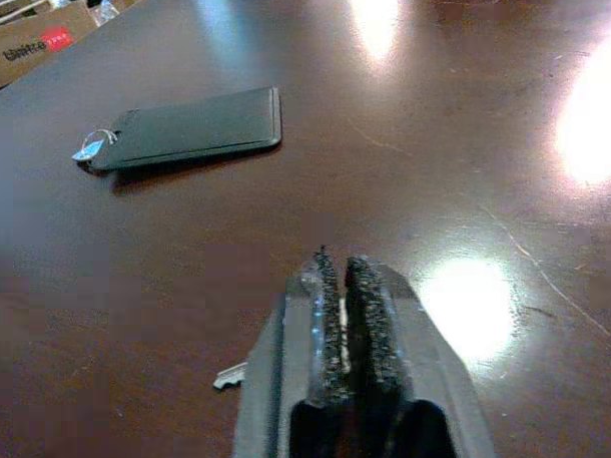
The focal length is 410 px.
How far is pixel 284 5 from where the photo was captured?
0.376 metres

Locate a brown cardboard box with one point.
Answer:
(31, 40)

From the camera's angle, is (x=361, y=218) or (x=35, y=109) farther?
(x=35, y=109)

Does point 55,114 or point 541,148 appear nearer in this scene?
point 541,148

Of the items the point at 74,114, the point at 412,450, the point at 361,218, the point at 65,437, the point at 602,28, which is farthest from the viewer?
the point at 74,114

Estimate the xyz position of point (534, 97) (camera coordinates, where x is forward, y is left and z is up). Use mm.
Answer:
(201, -114, 66)

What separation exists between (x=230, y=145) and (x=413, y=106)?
0.102 metres

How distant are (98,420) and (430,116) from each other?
0.196 meters

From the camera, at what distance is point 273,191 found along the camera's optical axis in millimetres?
195

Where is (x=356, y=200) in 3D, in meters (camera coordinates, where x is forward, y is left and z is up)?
(0.179, -0.022, 0.012)

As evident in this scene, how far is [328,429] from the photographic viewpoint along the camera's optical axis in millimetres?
68

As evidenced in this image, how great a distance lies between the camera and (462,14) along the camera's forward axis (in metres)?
0.280

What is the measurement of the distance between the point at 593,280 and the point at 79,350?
185 mm

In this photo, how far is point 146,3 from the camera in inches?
20.02

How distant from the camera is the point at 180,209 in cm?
20.1

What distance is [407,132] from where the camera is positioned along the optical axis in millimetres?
204

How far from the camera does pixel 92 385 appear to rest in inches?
5.64

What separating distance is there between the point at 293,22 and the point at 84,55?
0.225m
